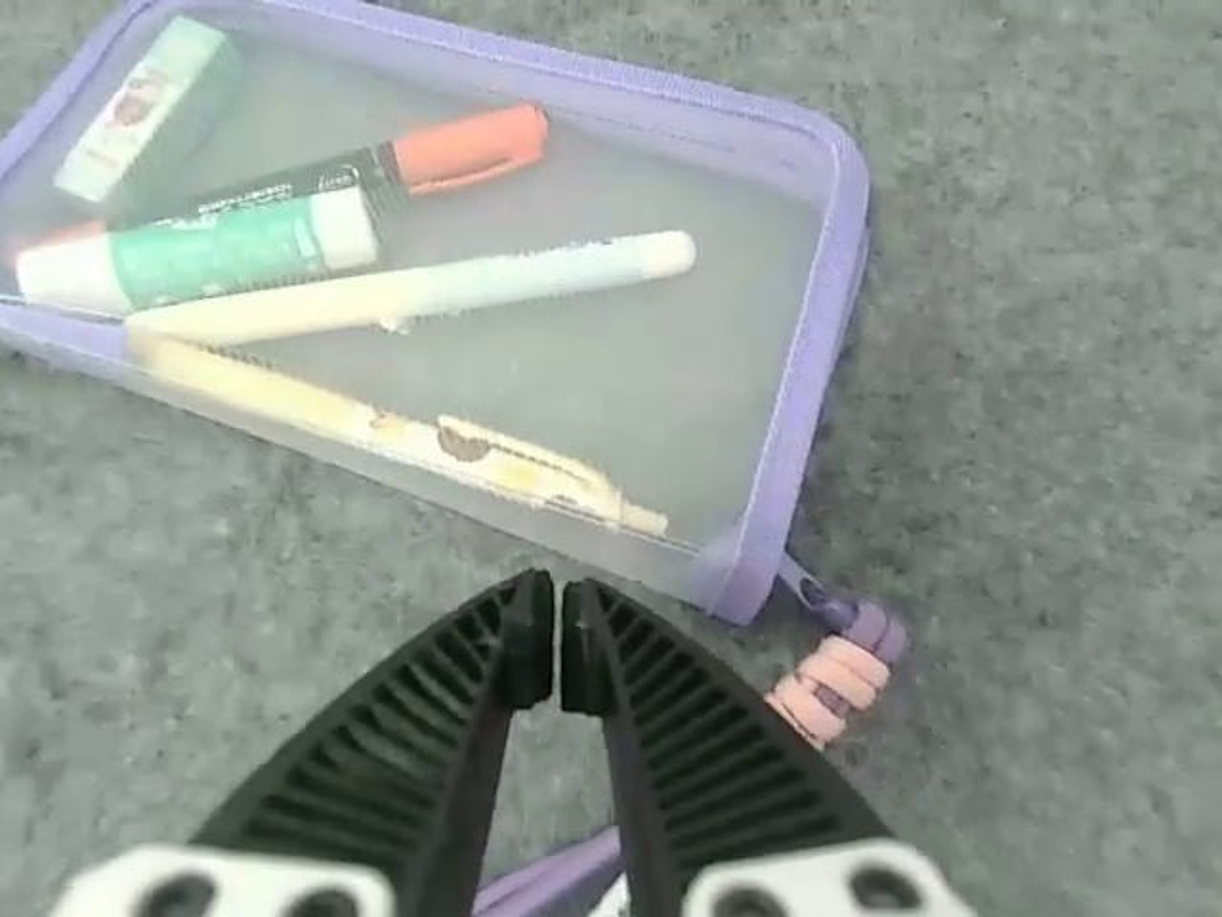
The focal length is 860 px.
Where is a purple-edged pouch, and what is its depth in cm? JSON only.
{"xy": [671, 384], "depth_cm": 22.0}
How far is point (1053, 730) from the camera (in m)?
0.20
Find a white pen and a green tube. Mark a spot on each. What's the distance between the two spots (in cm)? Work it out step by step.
White pen: at (440, 289), depth ≈ 22.8 cm
Green tube: at (212, 253), depth ≈ 22.7 cm
Gap in the image plane ≈ 6.0 cm
Depth gap = 22.8 − 22.7 = 0.1 cm
Straight-line distance = √(gap in the image plane² + depth gap²) = √(6.0² + 0.1²) = 6.0 cm
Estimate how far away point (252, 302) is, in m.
0.23
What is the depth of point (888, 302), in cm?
23.0
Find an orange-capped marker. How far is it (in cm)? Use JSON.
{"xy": [384, 169], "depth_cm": 23.9}
